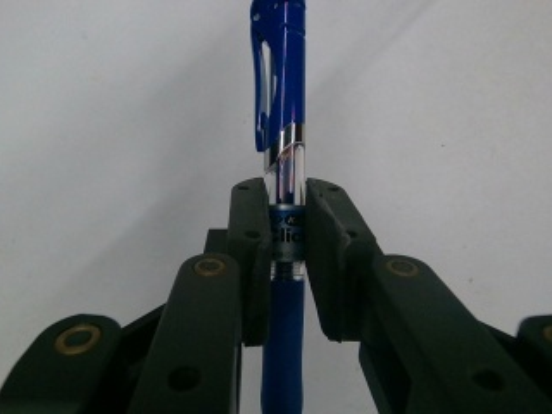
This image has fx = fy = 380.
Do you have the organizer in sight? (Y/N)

N

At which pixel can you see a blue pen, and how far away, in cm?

(x=283, y=130), 9.2 cm

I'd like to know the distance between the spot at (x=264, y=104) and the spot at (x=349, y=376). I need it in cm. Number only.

12.1

